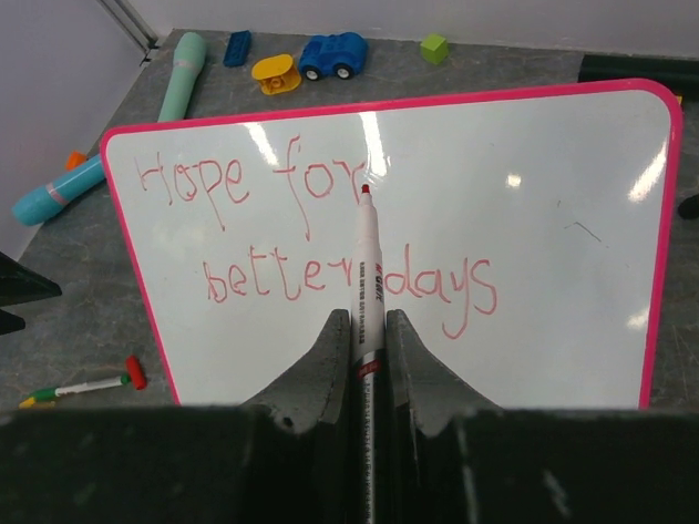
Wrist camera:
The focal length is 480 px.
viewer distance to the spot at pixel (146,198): 409 millimetres.
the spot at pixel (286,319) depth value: 400 millimetres.
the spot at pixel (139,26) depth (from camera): 869 millimetres.
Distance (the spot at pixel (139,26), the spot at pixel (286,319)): 736 millimetres.
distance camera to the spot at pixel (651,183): 261 millimetres.
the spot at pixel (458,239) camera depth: 318 millimetres.
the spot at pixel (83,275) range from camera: 670 millimetres.
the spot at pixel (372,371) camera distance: 115 millimetres.
